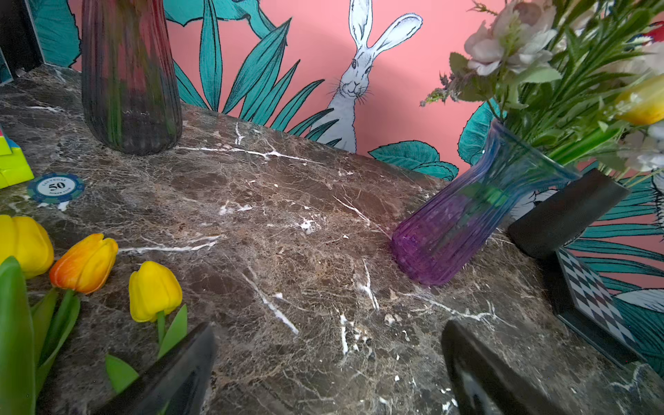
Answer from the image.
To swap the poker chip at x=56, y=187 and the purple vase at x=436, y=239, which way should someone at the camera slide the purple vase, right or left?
Left.

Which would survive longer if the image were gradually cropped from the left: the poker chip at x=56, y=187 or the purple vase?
The purple vase.

